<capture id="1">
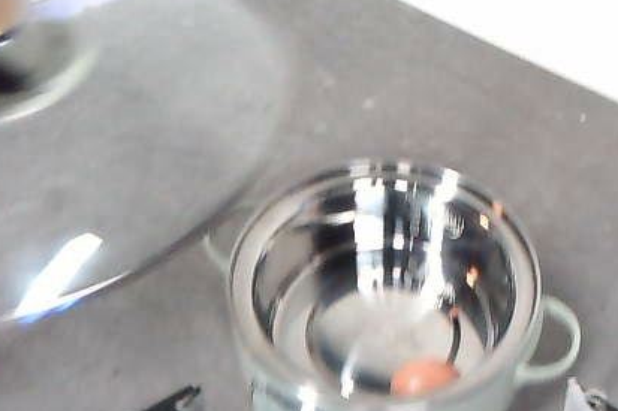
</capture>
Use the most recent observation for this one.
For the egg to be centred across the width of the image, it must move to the left.
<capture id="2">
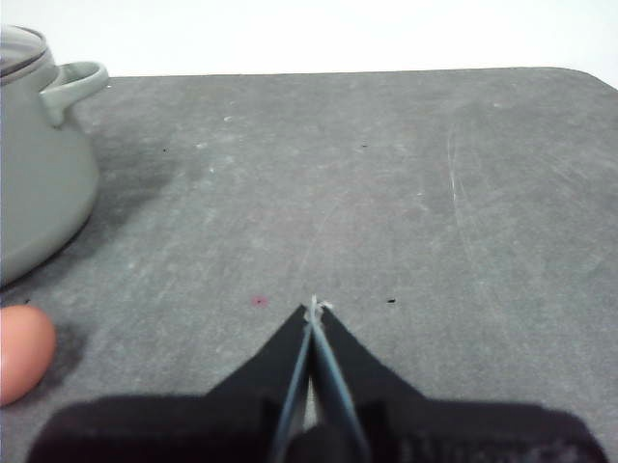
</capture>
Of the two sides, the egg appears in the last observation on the left.
